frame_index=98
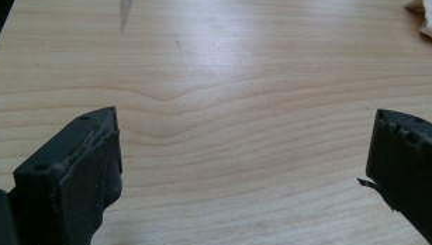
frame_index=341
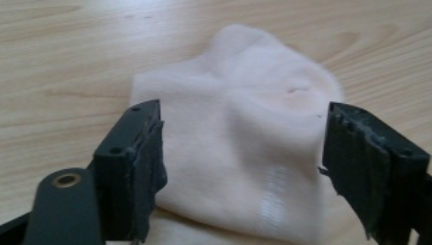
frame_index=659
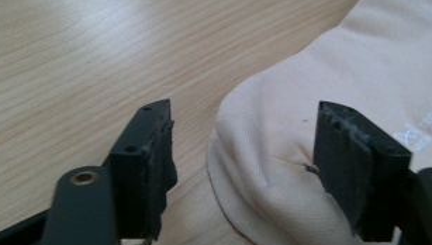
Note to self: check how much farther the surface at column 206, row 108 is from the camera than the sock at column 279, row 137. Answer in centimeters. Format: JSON {"result_cm": 3.5}
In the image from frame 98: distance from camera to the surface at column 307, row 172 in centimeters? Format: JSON {"result_cm": 14.4}
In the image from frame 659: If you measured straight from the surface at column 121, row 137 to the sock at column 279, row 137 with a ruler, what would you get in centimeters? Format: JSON {"result_cm": 5.4}
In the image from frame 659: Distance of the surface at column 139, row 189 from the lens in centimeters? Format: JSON {"result_cm": 7.1}
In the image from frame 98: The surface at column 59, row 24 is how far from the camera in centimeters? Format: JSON {"result_cm": 19.3}
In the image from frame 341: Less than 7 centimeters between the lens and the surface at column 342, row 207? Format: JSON {"result": false}
